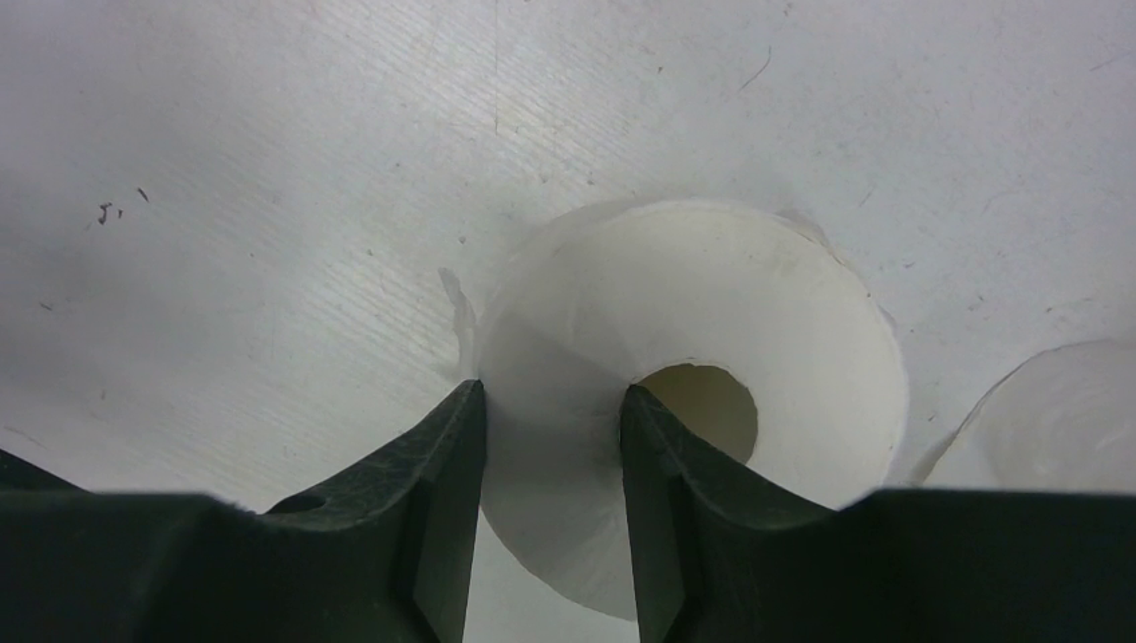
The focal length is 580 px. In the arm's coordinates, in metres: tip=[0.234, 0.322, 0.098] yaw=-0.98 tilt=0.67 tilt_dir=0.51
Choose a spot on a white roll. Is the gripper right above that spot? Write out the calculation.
White roll: at (750, 308)
Going straight down, the gripper lands at: (551, 391)
Error right in the picture ≈ 0.046 m
Error up in the picture ≈ 0.023 m
Picture right, in the arm's axes = (cos(yaw), sin(yaw)) = (cos(-0.98), sin(-0.98)) = (0.557, -0.830)
Picture up, in the arm's axes = (-sin(yaw), cos(yaw)) = (0.830, 0.557)
Move = error right · picture right + error up · picture up = 0.046 · (0.557, -0.830) + 0.023 · (0.830, 0.557) = (0.045, -0.025) m
Target = tip + move = (0.234, 0.322) + (0.045, -0.025) = (0.279, 0.297) m
Length of the move = √(0.045² + (-0.025)²) = 0.051 m
Lined up (within 0.02 m)? 0.051 ≥ 0.02, so no
